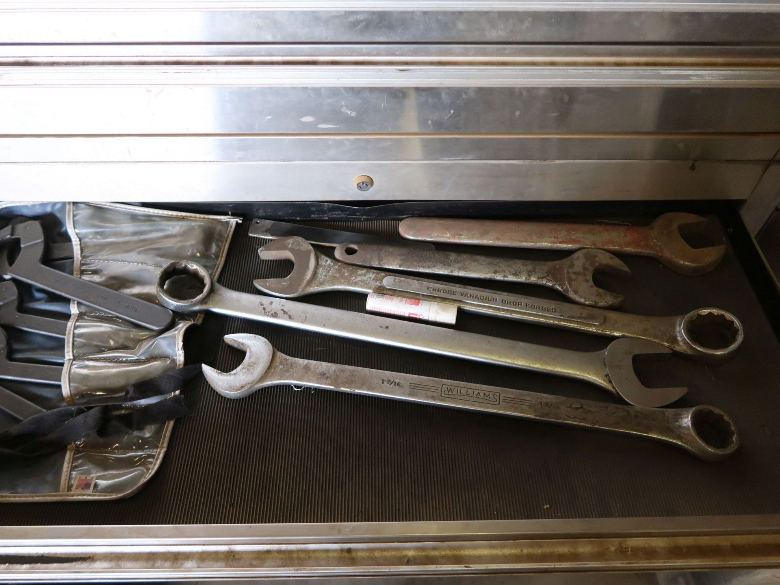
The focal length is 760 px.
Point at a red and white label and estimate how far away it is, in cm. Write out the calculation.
Pixel: (412, 308)
Edges: (366, 301), (457, 315)
Apparent size = sqrt((457 - 366)^2 + (315 - 301)^2) = 92 px
Real size: about 8.7 cm
Depth = focal length * real size / apparent size = 760 * 8.7 / 92 = 71.9 cm
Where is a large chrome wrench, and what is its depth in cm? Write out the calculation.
Pixel: (475, 399)
Edges: (206, 368), (736, 434)
Apparent size = sqrt((736 - 206)^2 + (434 - 368)^2) = 534 px
Real size: about 46.5 cm
Depth = focal length * real size / apparent size = 760 * 46.5 / 534 = 66.2 cm
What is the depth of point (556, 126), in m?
0.694
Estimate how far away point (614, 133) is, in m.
0.706
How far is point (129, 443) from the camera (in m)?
0.665
